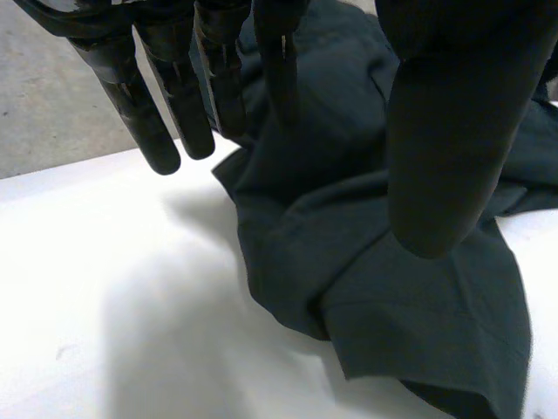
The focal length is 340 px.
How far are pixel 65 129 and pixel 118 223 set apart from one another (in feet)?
0.97

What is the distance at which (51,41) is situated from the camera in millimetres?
546

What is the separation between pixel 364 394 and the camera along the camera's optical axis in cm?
25.5

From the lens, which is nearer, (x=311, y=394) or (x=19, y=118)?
(x=311, y=394)

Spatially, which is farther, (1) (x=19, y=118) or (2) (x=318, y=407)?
(1) (x=19, y=118)

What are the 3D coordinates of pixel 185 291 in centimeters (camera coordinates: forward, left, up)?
(33.6, 9.3, -7.8)

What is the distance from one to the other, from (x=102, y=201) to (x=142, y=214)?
0.248ft

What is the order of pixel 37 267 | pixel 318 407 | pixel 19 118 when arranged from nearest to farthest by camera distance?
pixel 318 407 → pixel 37 267 → pixel 19 118

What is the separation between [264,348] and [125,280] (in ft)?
0.53

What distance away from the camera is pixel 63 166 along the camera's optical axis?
1.982ft

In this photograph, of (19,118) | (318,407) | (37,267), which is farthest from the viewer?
(19,118)

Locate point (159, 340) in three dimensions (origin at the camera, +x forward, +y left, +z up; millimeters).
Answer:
(294, 104, -111)

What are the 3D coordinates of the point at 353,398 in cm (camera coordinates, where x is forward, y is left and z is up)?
(25.2, -5.5, -13.8)

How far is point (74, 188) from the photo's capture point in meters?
0.51

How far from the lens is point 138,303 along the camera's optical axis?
1.065 feet

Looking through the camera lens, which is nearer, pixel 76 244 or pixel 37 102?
pixel 76 244

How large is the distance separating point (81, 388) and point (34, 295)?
0.414ft

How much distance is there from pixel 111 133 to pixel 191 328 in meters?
0.47

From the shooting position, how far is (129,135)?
2.131 feet

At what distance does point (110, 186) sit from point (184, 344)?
31.1 cm

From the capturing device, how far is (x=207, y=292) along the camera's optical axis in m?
0.34

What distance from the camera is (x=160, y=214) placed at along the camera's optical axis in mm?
437

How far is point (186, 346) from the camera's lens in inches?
11.41
